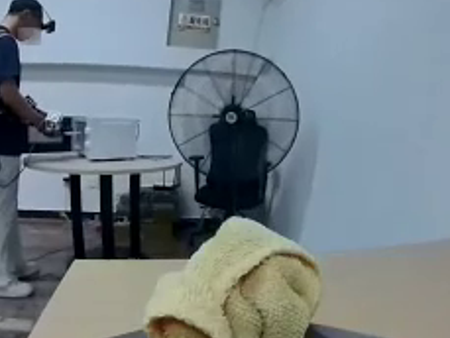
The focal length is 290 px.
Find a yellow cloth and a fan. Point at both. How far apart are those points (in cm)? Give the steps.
Yellow cloth: pixel (236, 311), depth ≈ 7.6 cm
Fan: pixel (232, 87), depth ≈ 187.1 cm
Difference in the image plane ≈ 64.9 cm
Depth difference = 187.1 − 7.6 = 179.5 cm
Distance = √(difference in the image plane² + depth difference²) = √(64.9² + 179.5²) = 190.9 cm
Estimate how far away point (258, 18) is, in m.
2.65
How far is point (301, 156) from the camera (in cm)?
194.0
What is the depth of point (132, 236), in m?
2.00
